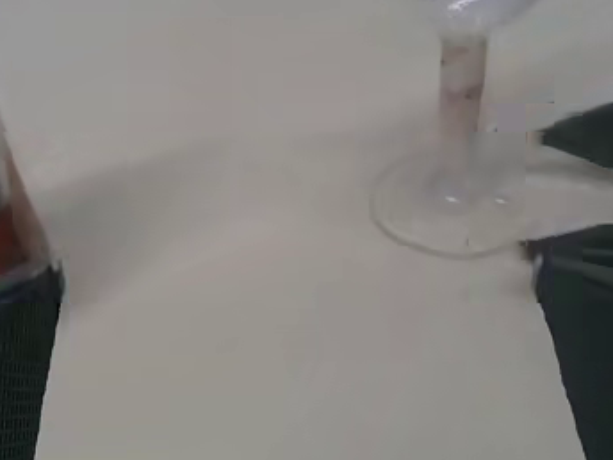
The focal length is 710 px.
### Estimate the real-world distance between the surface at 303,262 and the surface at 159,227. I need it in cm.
6.4cm

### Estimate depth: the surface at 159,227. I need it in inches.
Somewhere near 11.5in.

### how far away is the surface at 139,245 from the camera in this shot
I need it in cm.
Its depth is about 28.5cm.

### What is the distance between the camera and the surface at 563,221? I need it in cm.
Its depth is about 28.9cm.

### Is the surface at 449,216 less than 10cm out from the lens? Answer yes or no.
No.

